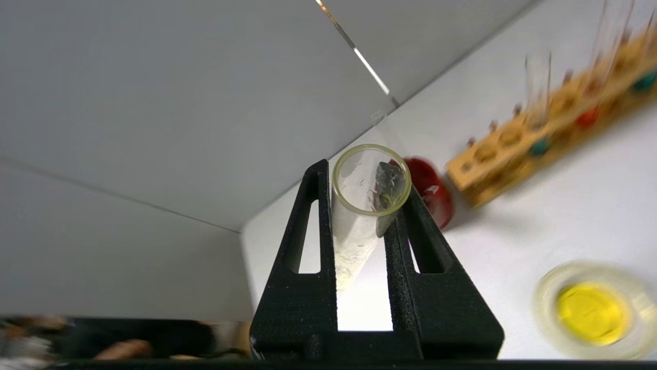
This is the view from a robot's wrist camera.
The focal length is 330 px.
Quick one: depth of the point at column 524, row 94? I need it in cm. About 44.6 centimetres from the camera.
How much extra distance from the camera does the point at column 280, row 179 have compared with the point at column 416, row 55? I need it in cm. 12.6 centimetres farther.
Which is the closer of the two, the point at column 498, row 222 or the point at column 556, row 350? Should be the point at column 556, row 350.
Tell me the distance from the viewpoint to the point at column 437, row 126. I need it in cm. That's 50.3 centimetres.
